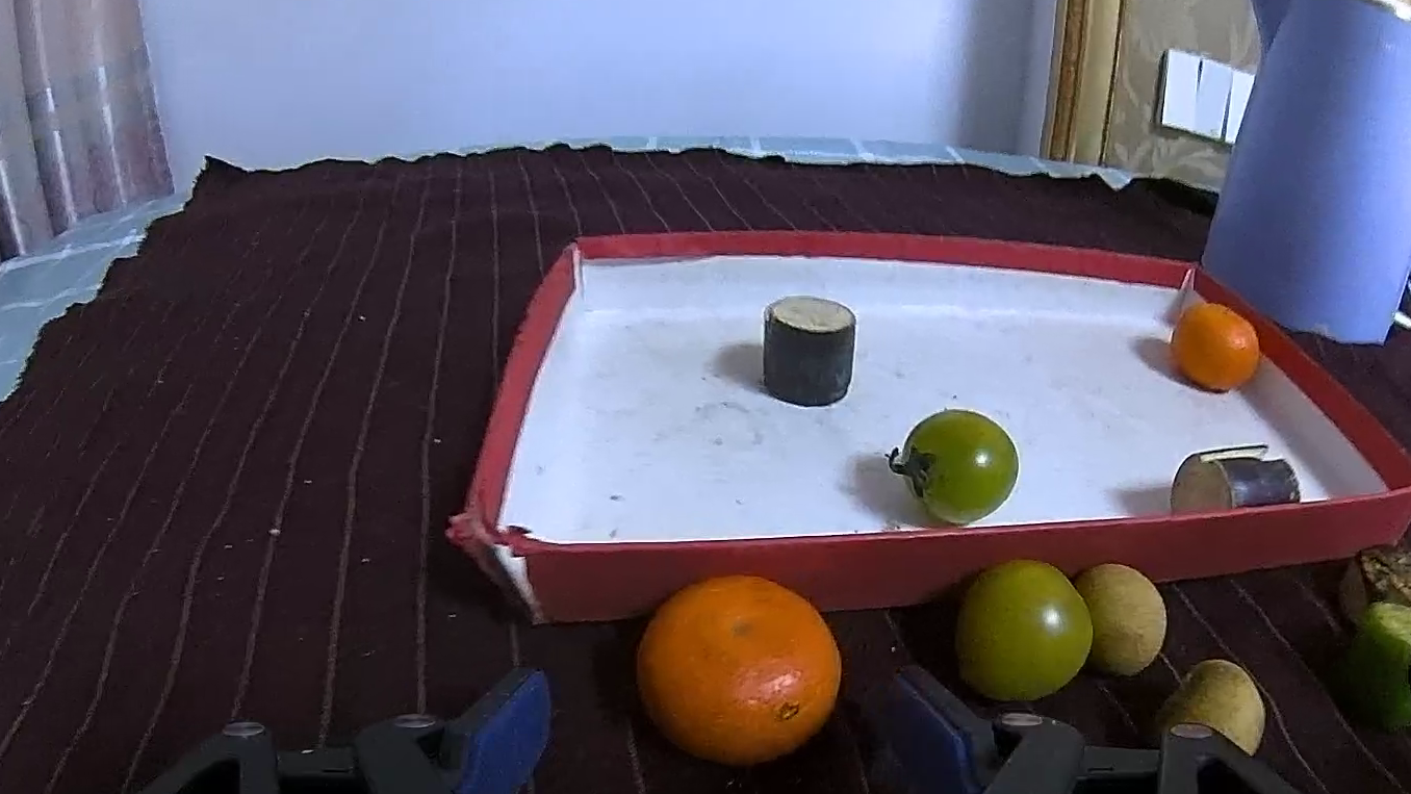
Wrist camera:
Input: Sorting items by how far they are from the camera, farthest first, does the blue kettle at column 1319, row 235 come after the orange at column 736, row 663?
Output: no
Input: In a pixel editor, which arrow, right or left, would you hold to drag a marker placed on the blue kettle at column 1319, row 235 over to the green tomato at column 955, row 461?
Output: left
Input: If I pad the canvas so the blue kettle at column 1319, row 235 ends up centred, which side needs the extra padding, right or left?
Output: right
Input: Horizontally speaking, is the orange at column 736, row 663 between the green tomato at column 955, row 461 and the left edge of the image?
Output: yes
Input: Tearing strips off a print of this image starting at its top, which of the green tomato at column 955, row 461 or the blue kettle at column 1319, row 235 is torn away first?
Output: the blue kettle
